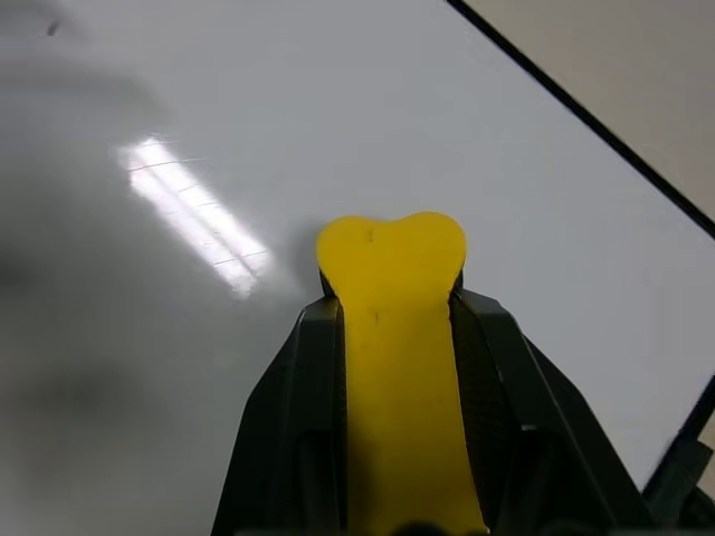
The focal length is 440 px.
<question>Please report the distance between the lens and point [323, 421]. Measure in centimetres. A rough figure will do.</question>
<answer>Looks like 6 cm.</answer>
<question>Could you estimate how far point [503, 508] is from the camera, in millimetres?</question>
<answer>It's roughly 67 mm from the lens.</answer>
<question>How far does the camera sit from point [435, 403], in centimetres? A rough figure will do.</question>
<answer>Close to 9 cm.</answer>
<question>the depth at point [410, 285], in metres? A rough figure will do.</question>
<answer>The camera is 0.10 m from point [410, 285].</answer>
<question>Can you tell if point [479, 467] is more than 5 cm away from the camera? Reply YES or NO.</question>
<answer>YES.</answer>
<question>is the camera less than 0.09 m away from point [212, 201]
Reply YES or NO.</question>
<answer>NO.</answer>
